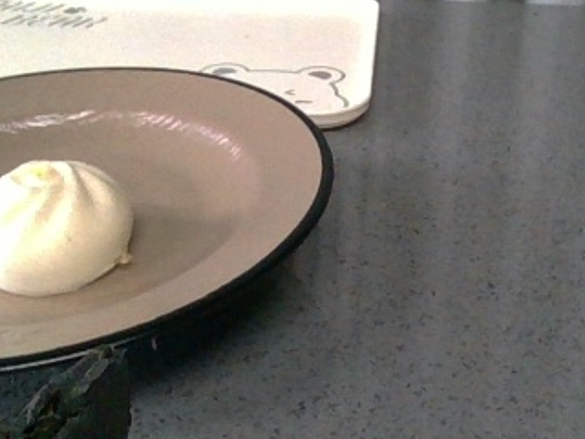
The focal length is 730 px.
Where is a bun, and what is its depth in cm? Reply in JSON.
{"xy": [48, 227], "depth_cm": 24.9}
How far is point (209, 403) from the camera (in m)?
0.248
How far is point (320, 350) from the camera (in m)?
0.272
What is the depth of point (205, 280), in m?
0.234
